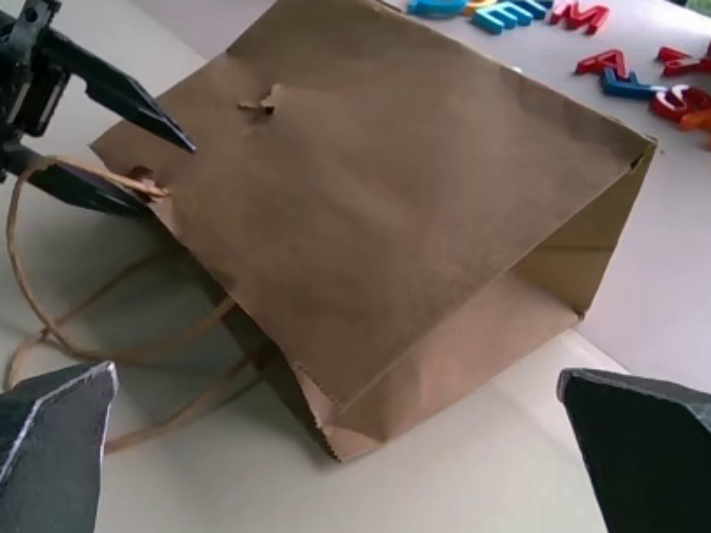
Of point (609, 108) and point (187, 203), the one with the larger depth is point (609, 108).
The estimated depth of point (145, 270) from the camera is thirty-four centimetres.
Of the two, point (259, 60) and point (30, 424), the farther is point (259, 60).
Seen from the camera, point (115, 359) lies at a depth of twenty-nine centimetres.
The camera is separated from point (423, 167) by twenty-eight centimetres.
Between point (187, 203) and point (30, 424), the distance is twenty-three centimetres.
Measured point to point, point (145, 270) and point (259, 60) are twelve centimetres apart.
